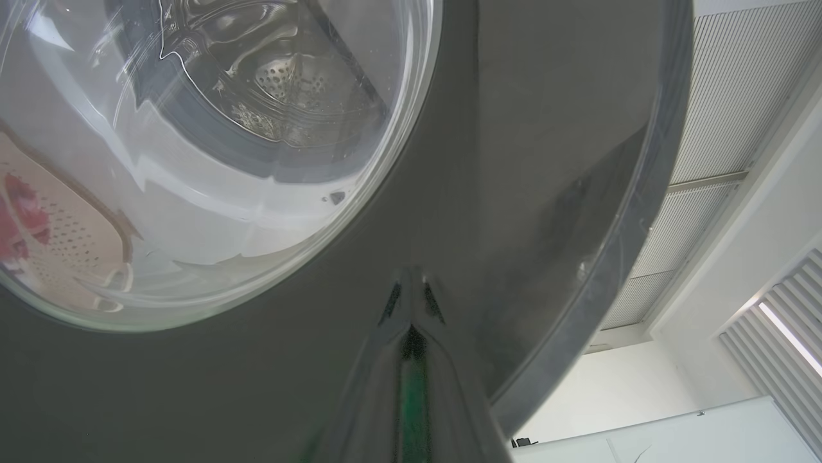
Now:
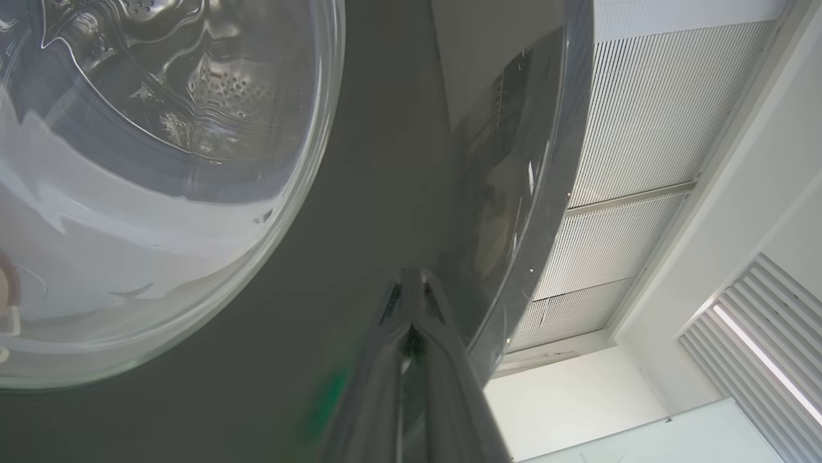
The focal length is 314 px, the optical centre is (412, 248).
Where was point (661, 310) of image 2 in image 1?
[702, 305]
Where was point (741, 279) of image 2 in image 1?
[791, 276]
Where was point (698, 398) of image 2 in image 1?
[735, 397]
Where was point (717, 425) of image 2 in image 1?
[751, 421]
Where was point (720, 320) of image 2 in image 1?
[765, 318]
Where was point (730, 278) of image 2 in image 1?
[779, 274]
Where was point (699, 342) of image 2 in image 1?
[740, 340]
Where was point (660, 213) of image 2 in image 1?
[707, 204]
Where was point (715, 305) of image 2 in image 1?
[761, 302]
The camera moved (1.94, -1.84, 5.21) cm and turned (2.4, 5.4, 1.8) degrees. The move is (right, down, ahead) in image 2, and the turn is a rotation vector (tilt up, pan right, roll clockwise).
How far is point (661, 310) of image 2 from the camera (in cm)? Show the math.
Match in image 1: (702, 305)
Lens distortion: too large to triangulate
Depth ≈ 247.2 cm
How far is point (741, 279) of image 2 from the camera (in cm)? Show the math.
Match in image 1: (791, 276)
Lens distortion: too large to triangulate
Depth ≈ 188.7 cm
